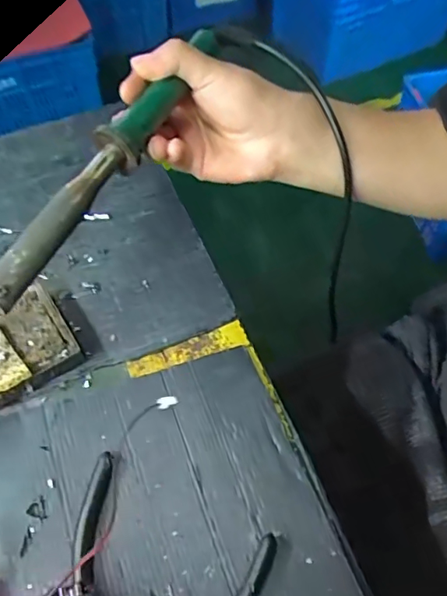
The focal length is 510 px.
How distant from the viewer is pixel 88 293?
15.77 inches

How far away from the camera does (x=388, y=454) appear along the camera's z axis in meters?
0.41

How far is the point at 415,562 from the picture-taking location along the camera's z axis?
366 millimetres

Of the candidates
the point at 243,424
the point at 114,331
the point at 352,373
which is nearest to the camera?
the point at 243,424

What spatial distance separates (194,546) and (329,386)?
0.21 m

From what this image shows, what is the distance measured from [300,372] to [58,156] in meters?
0.30

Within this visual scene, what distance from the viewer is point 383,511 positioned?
0.39 m

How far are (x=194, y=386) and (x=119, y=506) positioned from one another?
9.2 centimetres

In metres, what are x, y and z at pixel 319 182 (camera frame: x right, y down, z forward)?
(0.073, -0.087, 0.391)

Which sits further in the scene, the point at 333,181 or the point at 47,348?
the point at 333,181

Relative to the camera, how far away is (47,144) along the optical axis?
0.47 meters

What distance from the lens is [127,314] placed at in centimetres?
38.6

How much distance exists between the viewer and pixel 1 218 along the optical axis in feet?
1.43

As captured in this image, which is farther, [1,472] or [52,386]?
[52,386]

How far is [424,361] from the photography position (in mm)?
430

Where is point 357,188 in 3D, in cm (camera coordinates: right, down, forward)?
(10.1, -8.3, 39.2)

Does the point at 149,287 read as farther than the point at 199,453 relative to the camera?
Yes

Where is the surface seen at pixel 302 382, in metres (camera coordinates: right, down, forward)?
(0.072, 0.076, 0.460)

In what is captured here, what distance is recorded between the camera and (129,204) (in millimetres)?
439

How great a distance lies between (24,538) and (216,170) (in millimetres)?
274

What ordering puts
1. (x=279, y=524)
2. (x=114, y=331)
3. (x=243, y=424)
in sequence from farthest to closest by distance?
(x=114, y=331)
(x=243, y=424)
(x=279, y=524)

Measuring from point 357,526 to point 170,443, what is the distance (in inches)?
6.83

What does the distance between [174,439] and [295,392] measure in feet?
0.53
